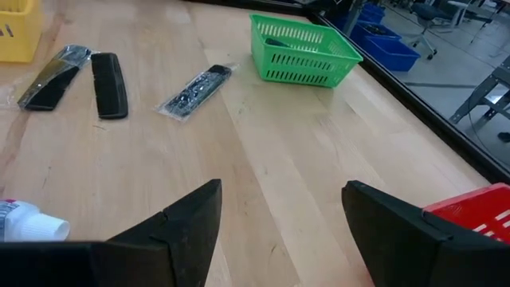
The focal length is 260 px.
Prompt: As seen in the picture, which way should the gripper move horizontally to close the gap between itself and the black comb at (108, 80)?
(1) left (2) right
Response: 1

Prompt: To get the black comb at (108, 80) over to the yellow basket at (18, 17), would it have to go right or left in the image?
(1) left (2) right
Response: 1

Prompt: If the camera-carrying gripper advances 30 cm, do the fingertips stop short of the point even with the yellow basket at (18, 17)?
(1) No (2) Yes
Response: 1

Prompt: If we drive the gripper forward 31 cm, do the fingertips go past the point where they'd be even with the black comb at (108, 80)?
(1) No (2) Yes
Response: 2

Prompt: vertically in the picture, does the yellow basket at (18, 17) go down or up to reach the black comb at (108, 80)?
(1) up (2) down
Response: 2

